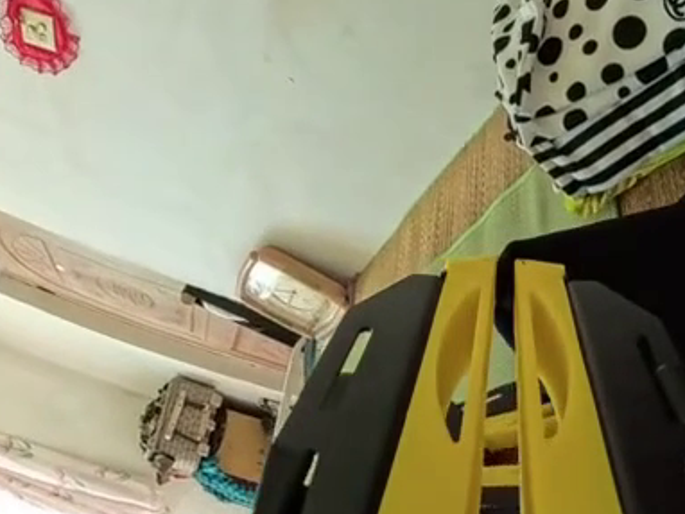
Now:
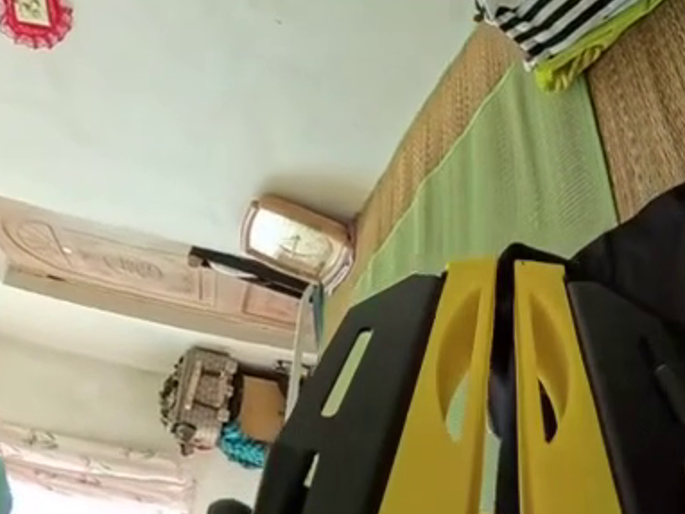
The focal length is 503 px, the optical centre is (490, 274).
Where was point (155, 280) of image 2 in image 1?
[146, 308]
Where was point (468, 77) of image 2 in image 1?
[486, 163]
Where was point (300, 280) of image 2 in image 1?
[293, 332]
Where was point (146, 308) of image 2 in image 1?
[134, 333]
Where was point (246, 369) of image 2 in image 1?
[231, 404]
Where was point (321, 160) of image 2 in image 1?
[326, 220]
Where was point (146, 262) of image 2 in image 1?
[138, 290]
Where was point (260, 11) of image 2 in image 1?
[274, 67]
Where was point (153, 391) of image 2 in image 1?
[135, 414]
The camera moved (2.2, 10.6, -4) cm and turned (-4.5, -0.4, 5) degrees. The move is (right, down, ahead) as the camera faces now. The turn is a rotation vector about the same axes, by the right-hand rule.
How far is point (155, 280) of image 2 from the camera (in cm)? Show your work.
Same point in image 1: (146, 308)
Lens distortion: too large to triangulate
Depth by eye ≈ 206.7 cm
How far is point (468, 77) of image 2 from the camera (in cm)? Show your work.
Same point in image 1: (486, 163)
Lens distortion: too large to triangulate
Depth by eye ≈ 94.4 cm
